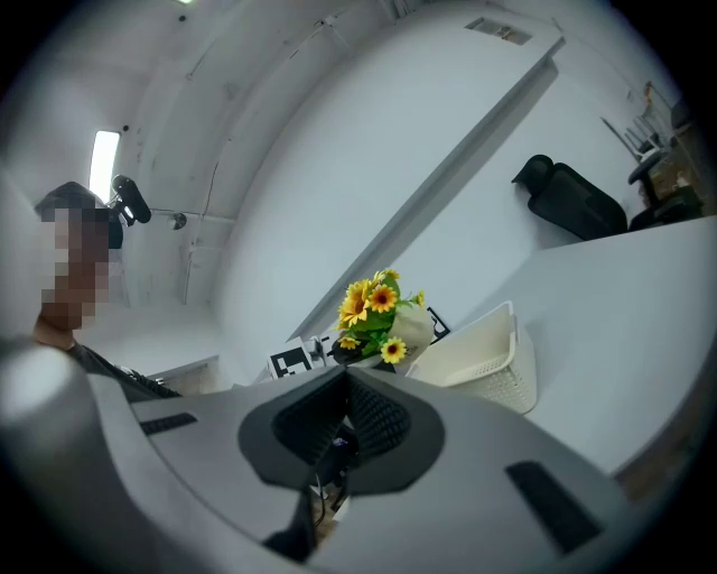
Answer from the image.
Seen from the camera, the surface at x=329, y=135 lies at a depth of 1.013 meters.
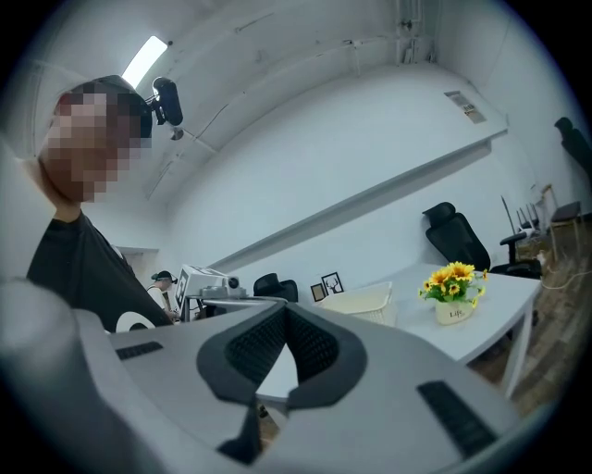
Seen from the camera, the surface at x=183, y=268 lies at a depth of 0.193 meters.
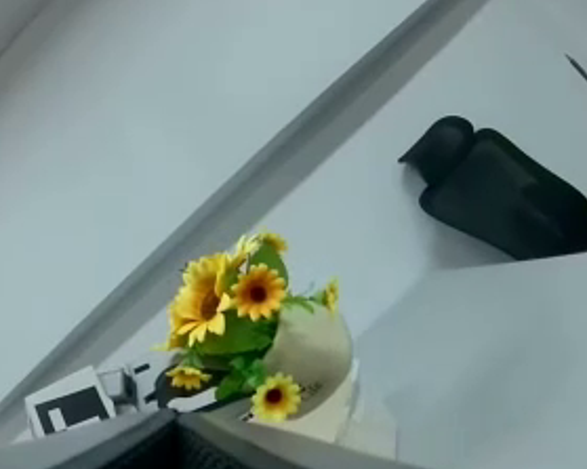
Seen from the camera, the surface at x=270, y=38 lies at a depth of 1.149 meters.
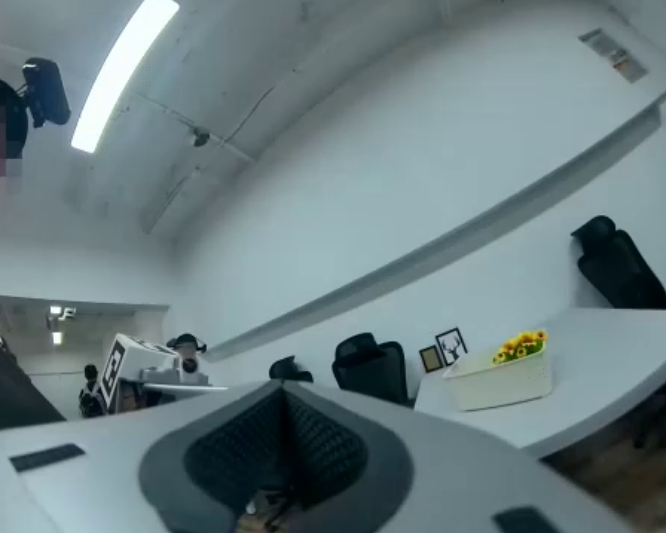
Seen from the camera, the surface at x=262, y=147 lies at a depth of 1.936 meters.
